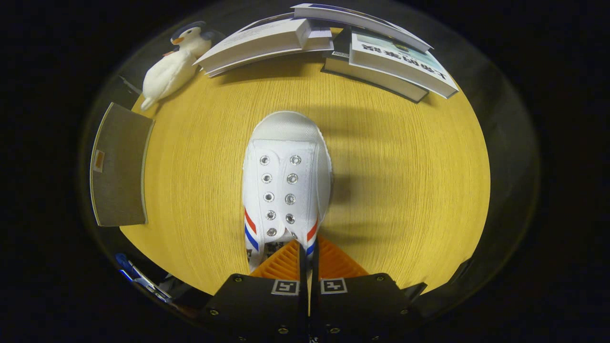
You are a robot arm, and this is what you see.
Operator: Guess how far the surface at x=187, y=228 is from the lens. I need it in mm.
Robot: 180 mm
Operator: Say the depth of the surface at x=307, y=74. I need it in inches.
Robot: 8.0 in
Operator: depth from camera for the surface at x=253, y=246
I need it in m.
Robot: 0.127 m
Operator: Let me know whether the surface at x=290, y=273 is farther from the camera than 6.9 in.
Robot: No
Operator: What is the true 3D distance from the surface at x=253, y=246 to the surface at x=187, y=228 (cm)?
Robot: 15.5 cm
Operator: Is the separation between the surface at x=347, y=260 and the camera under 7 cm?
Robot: No
